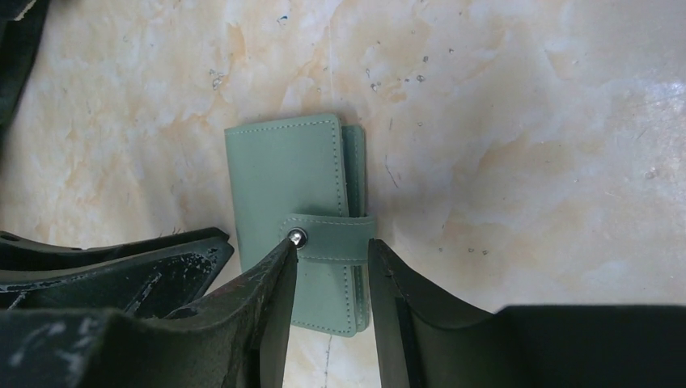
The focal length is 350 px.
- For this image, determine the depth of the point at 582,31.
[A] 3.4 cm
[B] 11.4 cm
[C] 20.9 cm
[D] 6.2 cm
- B
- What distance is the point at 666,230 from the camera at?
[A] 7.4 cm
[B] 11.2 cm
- B
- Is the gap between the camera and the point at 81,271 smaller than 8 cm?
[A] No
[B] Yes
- A
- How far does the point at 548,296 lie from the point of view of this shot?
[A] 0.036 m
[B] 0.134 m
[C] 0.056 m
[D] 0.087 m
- B
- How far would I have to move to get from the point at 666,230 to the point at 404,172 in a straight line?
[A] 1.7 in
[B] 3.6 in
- B
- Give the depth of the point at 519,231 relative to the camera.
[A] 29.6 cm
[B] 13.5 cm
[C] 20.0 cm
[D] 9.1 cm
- B
